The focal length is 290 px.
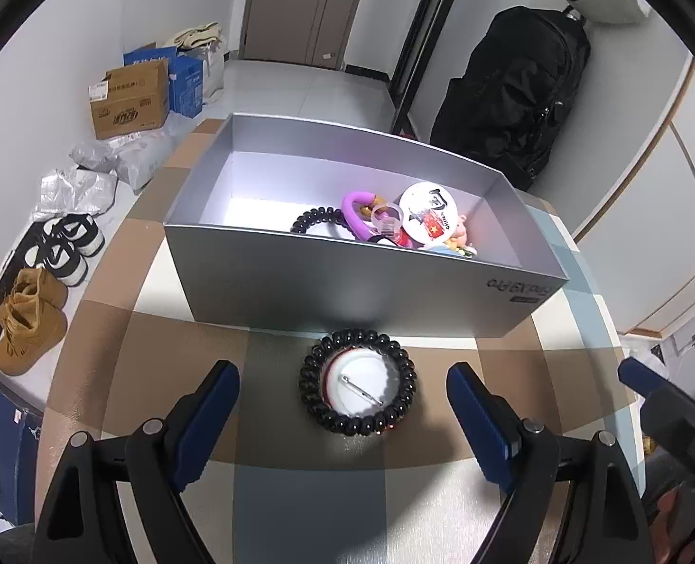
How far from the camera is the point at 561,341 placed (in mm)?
179

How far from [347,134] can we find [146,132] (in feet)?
3.058

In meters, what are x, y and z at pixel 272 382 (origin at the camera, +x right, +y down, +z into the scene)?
(-0.033, 0.044, 0.120)

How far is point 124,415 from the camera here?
89 mm

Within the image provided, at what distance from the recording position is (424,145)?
0.161m

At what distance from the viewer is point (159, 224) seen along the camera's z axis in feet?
0.499

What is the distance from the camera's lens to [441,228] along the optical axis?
18.3 centimetres

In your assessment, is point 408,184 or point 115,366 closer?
point 115,366

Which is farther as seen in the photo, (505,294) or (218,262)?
(505,294)

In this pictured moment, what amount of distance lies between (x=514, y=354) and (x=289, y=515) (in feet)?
0.514

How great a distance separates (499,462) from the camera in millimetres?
61

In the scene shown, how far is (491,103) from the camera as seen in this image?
380mm

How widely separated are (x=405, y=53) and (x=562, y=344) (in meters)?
2.189

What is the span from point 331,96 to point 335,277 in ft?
5.672

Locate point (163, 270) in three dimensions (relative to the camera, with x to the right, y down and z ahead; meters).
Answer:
(-0.099, -0.007, 0.135)

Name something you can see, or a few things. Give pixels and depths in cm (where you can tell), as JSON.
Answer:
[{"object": "silver box", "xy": [356, 289], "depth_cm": 11.2}, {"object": "black bag", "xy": [518, 90], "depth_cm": 33.2}, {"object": "black spiral hair tie", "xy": [357, 383]}, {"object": "round printed badge", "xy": [430, 216], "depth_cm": 18.2}, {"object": "purple ring", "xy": [356, 211]}]

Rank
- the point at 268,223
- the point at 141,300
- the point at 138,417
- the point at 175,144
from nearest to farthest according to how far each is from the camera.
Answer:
the point at 138,417 < the point at 141,300 < the point at 268,223 < the point at 175,144

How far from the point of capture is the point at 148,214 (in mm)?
154
